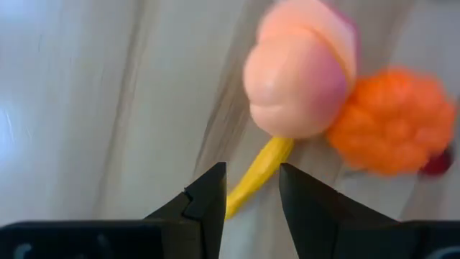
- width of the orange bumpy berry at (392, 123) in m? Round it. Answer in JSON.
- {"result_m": 0.05}
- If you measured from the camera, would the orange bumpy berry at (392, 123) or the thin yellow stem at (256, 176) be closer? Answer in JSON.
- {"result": "orange bumpy berry"}
